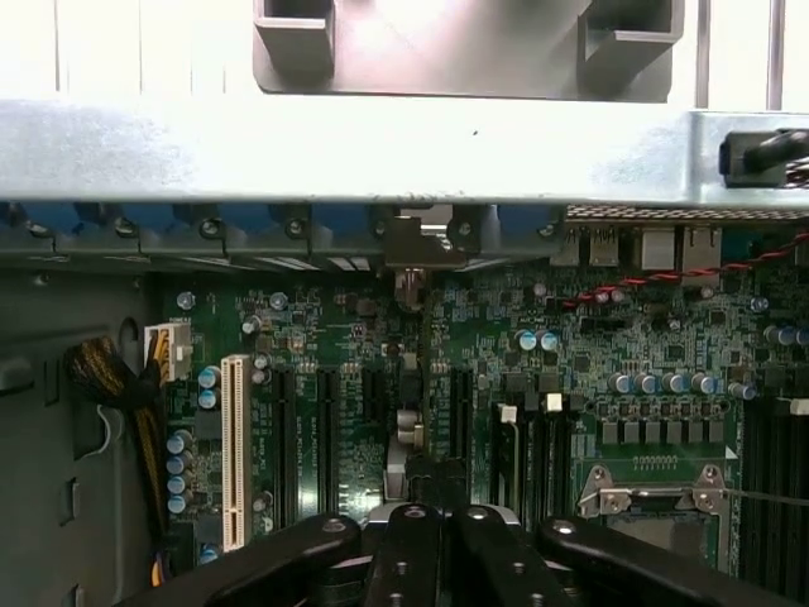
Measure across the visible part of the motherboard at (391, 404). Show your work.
Actual span: about 27.4 cm
Opposite edges: (166, 403), (749, 408)
Span in pixels = sqrt((749 - 166)^2 + (408 - 403)^2) = 583 px
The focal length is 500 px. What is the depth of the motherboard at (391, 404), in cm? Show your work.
Depth = focal length * actual span / span in pixels = 500 * 27.4 / 583 = 23.5 cm
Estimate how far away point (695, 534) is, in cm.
23.6
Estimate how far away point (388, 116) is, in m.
0.08
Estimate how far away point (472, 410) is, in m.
0.23
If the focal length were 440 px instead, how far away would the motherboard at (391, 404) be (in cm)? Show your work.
Depth = focal length * actual span / span in pixels = 440 * 27.4 / 583 = 20.7 cm
